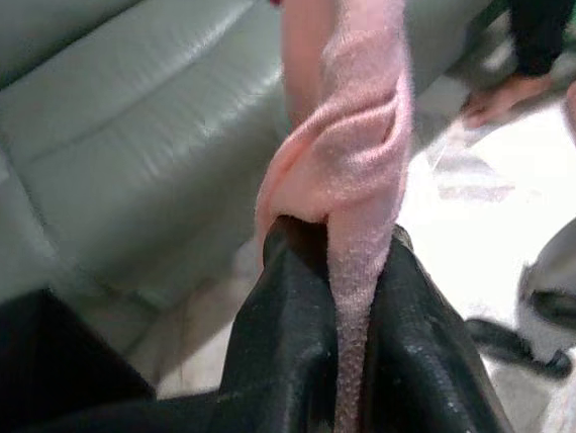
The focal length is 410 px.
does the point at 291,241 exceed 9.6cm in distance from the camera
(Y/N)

N

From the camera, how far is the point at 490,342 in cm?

The camera is separated from the point at 490,342 by 71.5cm.

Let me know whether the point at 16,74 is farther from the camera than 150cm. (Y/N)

N

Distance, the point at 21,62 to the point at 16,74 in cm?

The segment joining the point at 21,62 and the point at 16,74 has a length of 2.7cm.

